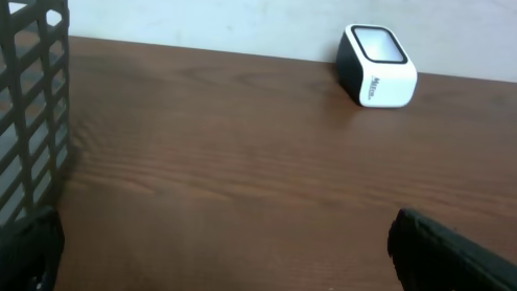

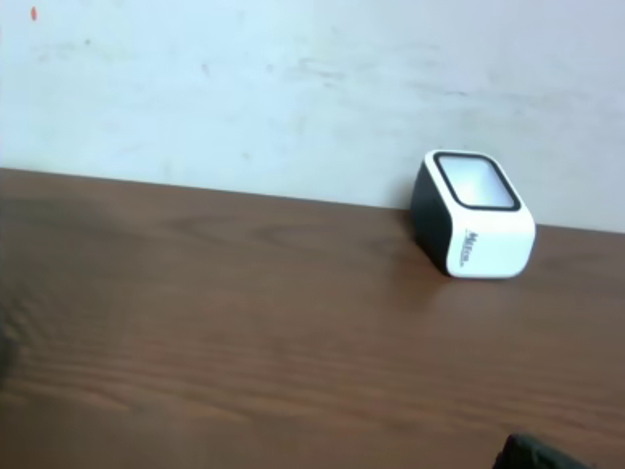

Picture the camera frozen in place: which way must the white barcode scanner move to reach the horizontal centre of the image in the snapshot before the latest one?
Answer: Left.
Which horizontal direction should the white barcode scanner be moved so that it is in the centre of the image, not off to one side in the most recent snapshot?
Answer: Left.
